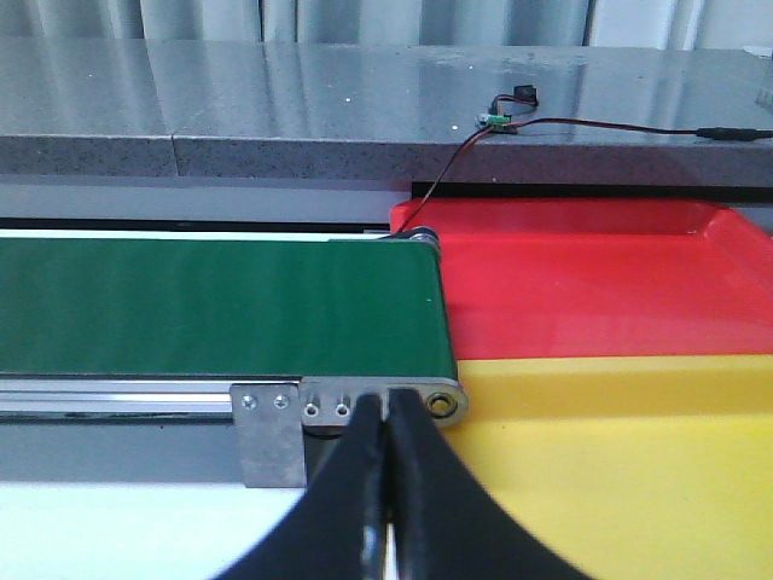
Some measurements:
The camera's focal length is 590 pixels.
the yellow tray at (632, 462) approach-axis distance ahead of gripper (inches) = 7
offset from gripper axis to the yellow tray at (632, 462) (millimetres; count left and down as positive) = -133, 141
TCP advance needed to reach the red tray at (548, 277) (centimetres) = 39
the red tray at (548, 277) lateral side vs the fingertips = right
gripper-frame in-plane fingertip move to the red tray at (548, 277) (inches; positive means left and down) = -5, 4
